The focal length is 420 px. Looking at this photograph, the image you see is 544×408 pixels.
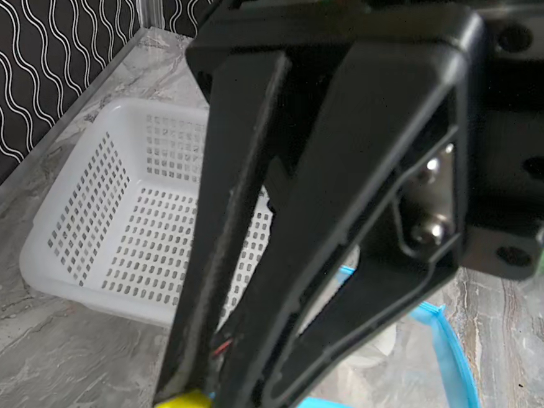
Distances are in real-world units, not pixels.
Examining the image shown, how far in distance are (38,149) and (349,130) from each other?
2.120 feet

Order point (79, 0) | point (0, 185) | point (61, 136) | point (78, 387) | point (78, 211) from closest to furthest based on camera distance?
1. point (78, 387)
2. point (78, 211)
3. point (0, 185)
4. point (61, 136)
5. point (79, 0)

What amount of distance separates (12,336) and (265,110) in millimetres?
447

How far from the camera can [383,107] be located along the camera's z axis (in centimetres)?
8.0

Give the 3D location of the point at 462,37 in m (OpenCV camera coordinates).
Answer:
(0.033, -0.027, 0.081)

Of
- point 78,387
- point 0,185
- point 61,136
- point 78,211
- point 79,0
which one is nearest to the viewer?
point 78,387

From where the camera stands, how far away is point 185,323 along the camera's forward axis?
8.6cm

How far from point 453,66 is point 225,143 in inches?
1.82

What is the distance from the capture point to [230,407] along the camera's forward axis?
0.078 meters

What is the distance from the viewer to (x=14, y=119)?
56.2 cm

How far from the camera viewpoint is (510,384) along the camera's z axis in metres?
0.477

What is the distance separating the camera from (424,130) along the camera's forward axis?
85 mm

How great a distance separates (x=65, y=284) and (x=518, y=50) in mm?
362

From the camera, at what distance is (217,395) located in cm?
8.0

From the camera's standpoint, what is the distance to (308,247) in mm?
79

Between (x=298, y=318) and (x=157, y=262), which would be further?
(x=157, y=262)

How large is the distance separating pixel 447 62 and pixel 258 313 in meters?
0.053

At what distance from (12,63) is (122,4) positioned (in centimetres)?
29.0

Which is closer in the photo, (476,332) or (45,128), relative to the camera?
(476,332)

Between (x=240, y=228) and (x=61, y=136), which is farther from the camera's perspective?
(x=61, y=136)

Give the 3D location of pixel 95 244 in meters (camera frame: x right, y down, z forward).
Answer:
(-0.210, 0.045, 0.465)

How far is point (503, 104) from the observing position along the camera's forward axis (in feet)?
0.311

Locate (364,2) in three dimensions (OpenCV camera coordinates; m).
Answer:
(0.019, -0.040, 0.097)
